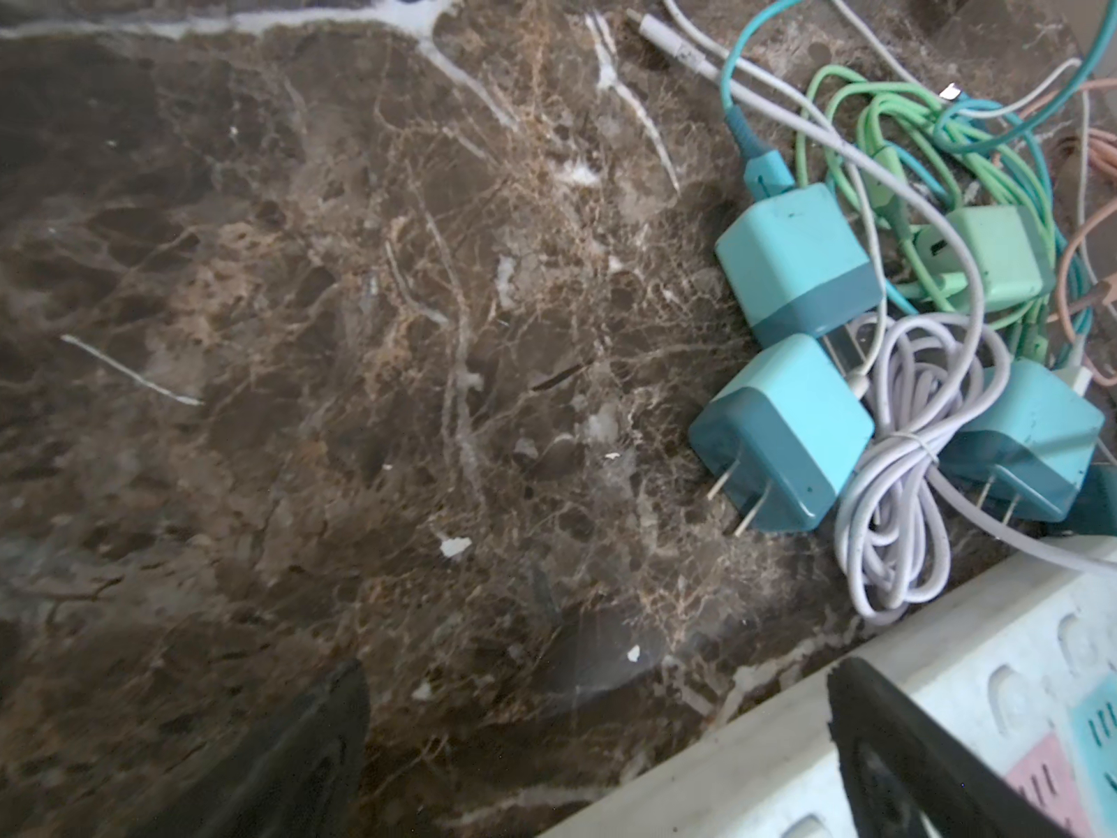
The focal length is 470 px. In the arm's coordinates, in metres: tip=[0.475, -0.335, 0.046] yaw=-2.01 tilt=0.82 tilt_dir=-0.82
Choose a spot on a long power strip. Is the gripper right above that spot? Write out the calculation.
Long power strip: at (1040, 665)
Where the gripper would land: (550, 662)
Offset right in the image ≈ 0.156 m
Offset up in the image ≈ -0.007 m
Image right, in the arm's axes = (cos(yaw), sin(yaw)) = (cos(-2.01), sin(-2.01)) = (-0.425, -0.905)
Image up, in the arm's axes = (-sin(yaw), cos(yaw)) = (0.905, -0.425)
Move = offset right × image right + offset up × image up = 0.156 × (-0.425, -0.905) + (-0.007) × (0.905, -0.425) = (-0.073, -0.138) m
Goal = tip + move = (0.475, -0.335) + (-0.073, -0.138) = (0.402, -0.473) m
Distance to move = √((-0.073)² + (-0.138)²) = 0.156 m
Lined up (within 0.02 m)? 0.156 ≥ 0.02, so no
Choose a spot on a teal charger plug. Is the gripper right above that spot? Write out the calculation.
Teal charger plug: at (780, 434)
Where the gripper would land: (550, 662)
Offset right in the image ≈ 0.058 m
Offset up in the image ≈ 0.056 m
Image right, in the arm's axes = (cos(yaw), sin(yaw)) = (cos(-2.01), sin(-2.01)) = (-0.425, -0.905)
Image up, in the arm's axes = (-sin(yaw), cos(yaw)) = (0.905, -0.425)
Move = offset right × image right + offset up × image up = 0.058 × (-0.425, -0.905) + 0.056 × (0.905, -0.425) = (0.026, -0.076) m
Goal = tip + move = (0.475, -0.335) + (0.026, -0.076) = (0.501, -0.411) m
Distance to move = √(0.026² + (-0.076)²) = 0.080 m
Lined up (within 0.02 m)? 0.080 ≥ 0.02, so no
